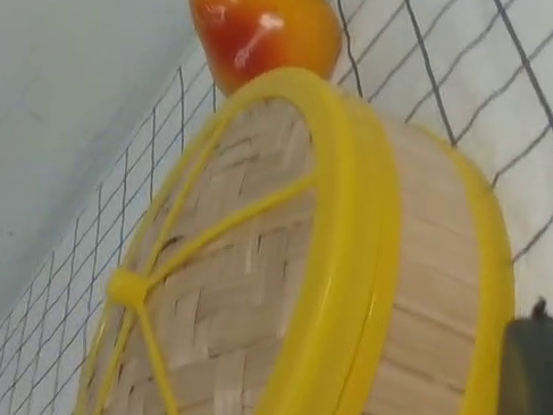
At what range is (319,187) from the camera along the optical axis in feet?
1.223

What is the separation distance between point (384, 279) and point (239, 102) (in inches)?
5.83

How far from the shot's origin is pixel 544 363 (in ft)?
0.331

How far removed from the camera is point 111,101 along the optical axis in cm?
93.4

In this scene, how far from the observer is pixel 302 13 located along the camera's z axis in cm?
58.0

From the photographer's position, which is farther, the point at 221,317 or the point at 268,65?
the point at 268,65

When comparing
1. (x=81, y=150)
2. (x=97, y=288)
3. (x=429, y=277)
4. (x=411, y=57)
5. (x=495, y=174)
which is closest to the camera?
(x=429, y=277)

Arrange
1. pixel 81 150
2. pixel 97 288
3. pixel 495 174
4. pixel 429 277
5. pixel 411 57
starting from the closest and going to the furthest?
pixel 429 277 → pixel 495 174 → pixel 411 57 → pixel 97 288 → pixel 81 150

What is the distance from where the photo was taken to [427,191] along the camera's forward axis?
38.7cm

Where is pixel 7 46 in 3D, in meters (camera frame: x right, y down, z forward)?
(-0.232, -0.139, 0.878)

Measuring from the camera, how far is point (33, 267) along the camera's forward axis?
1.031m

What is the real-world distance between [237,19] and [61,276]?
0.455 metres

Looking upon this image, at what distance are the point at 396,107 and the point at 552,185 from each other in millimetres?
142

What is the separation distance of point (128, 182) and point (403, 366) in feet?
1.847

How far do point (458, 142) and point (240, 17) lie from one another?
17.1 centimetres

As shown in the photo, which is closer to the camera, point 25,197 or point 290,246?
point 290,246

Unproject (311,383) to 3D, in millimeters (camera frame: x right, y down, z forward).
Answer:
(11, 58, 342)

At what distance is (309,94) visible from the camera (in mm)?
414

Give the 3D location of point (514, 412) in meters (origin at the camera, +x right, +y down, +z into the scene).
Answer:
(0.022, 0.019, 0.096)

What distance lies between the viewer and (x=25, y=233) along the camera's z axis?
1013mm

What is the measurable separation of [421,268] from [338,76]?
247 millimetres

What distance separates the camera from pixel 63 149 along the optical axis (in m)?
0.960

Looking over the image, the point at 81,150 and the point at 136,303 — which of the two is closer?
the point at 136,303
